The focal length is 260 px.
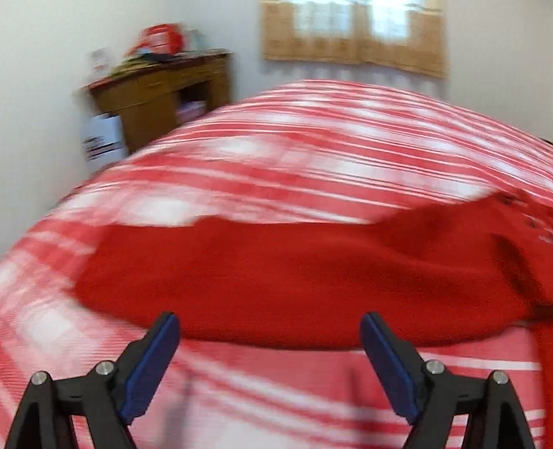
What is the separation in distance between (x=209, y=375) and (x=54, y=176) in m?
1.836

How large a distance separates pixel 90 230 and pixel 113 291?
0.383 ft

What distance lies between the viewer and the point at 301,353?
13.3cm

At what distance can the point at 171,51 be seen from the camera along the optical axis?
5.345ft

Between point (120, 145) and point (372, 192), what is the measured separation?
1.703m

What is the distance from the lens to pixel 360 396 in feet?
0.362

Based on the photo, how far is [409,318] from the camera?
14.1 cm

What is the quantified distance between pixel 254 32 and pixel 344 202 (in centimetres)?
223.1

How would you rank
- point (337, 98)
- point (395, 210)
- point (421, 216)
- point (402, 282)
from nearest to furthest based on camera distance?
point (402, 282)
point (421, 216)
point (395, 210)
point (337, 98)

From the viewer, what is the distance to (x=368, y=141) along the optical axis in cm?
40.0

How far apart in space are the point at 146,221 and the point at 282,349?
0.591ft

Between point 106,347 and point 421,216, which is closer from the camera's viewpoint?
point 106,347

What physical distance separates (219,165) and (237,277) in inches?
7.51

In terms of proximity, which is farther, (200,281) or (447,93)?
(447,93)

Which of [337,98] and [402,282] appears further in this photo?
[337,98]

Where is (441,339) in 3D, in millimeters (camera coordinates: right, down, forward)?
(107, 70, 128)

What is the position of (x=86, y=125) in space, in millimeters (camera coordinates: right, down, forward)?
(-1278, -708, 1314)

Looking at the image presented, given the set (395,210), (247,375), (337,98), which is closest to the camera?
(247,375)

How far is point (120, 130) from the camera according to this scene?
4.556 ft

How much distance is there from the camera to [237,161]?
32.7 centimetres

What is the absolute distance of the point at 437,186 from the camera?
0.290 meters

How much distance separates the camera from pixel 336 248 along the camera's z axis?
0.191 m

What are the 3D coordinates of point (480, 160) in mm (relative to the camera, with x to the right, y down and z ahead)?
(389, -130, 368)
